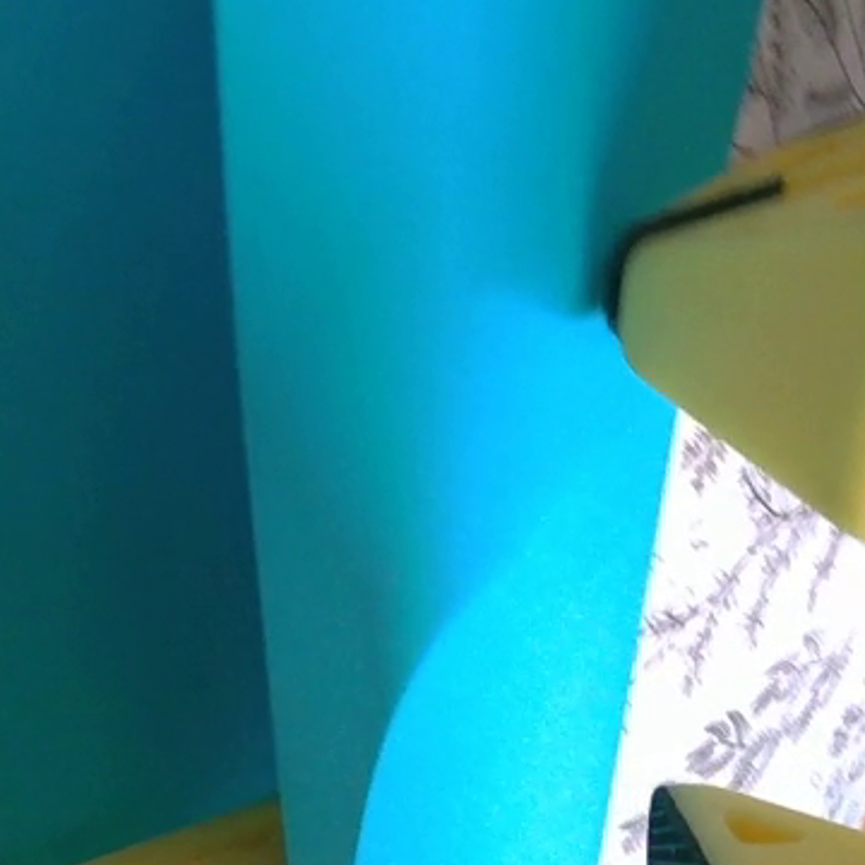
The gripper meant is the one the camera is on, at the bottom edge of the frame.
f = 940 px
**How far in front of the end effector tip, along its axis, is the teal paper near (469,92)? Reply in plain English.**
About 3.0cm, forward only.

**Give the up/down error between the gripper's forward axis and the teal paper near (469,92), measured in the wrist camera view. Reply in plain English.**
Move 6.6cm up.

